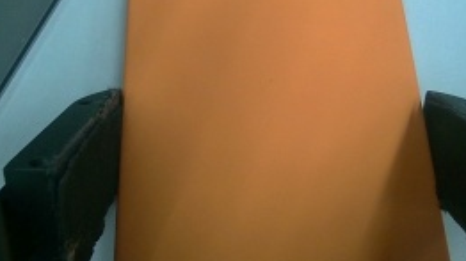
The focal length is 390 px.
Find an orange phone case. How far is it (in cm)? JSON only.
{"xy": [278, 208], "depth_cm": 7.8}
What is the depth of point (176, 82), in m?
0.09
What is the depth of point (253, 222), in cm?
7.7
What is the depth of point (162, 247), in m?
0.08
